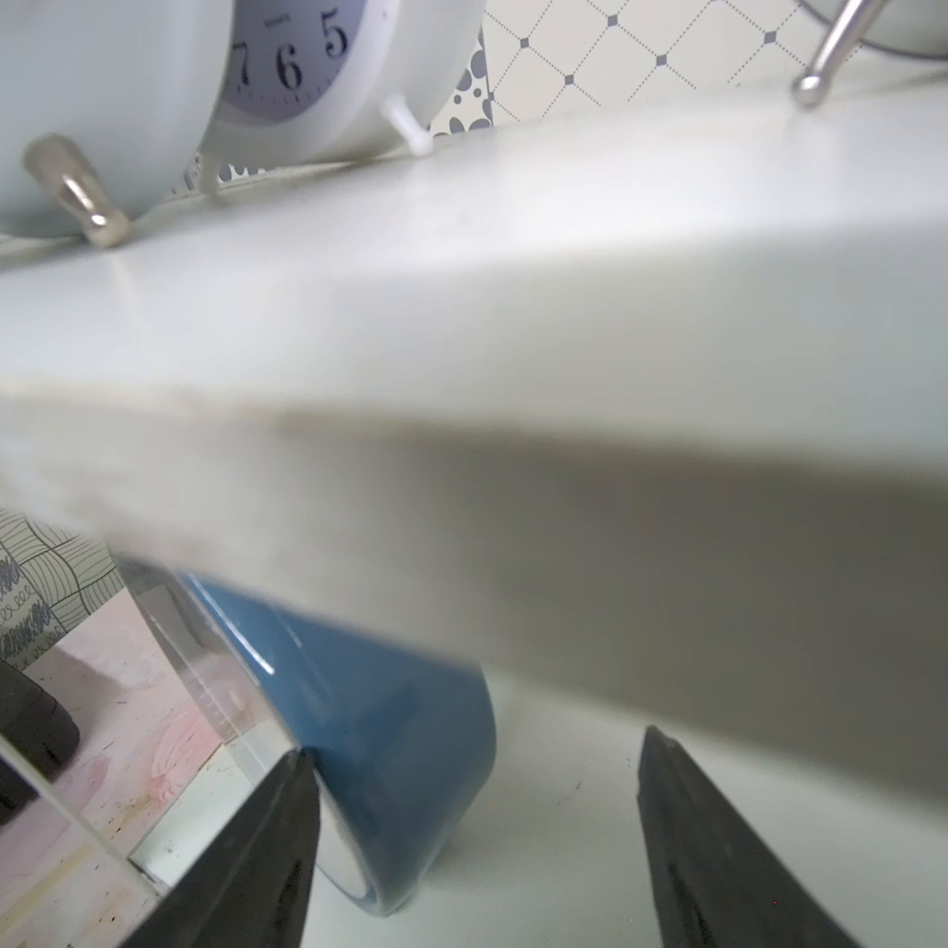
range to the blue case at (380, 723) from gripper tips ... 1.9 cm.
